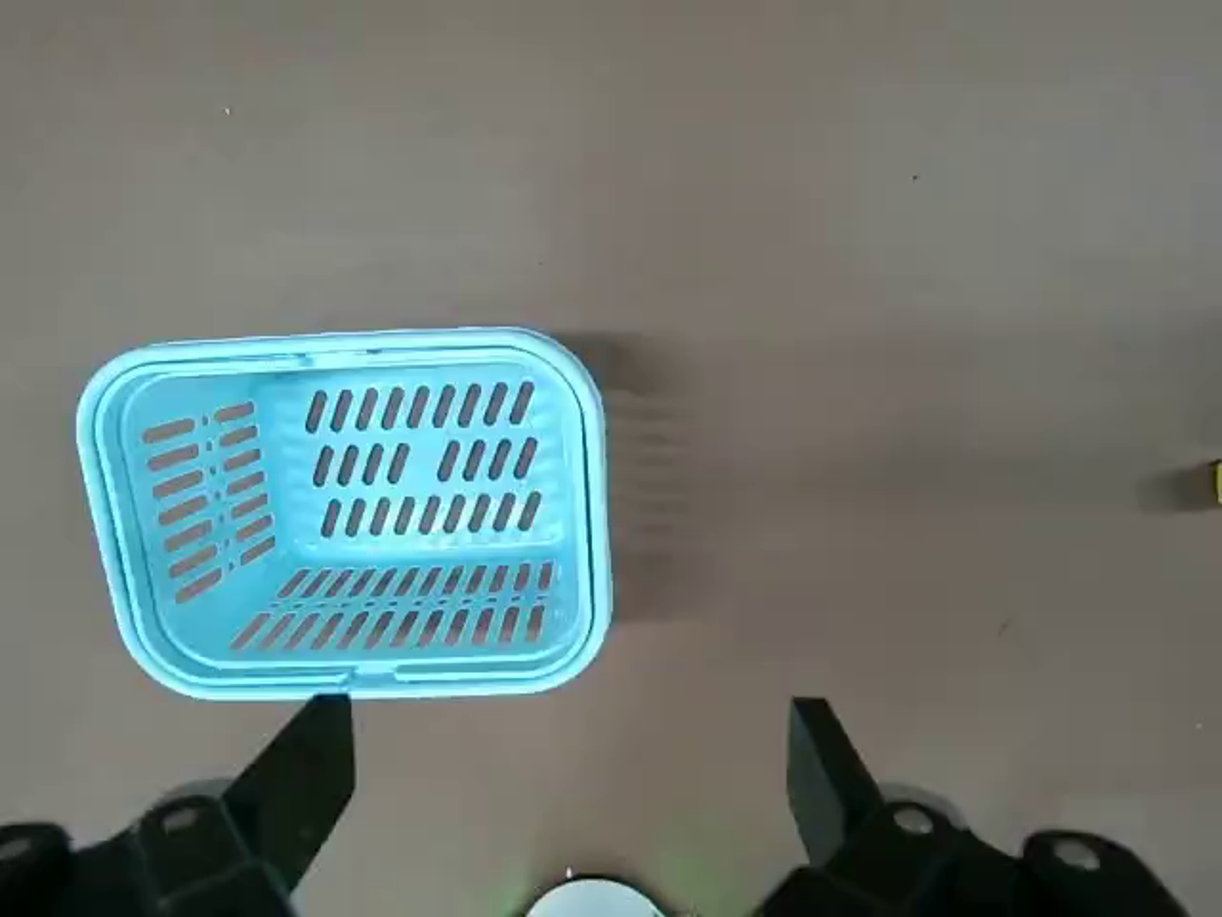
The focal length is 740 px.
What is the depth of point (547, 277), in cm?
59.7
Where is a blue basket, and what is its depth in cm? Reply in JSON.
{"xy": [358, 514], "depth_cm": 64.7}
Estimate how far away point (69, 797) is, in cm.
72.5
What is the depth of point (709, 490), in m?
0.635
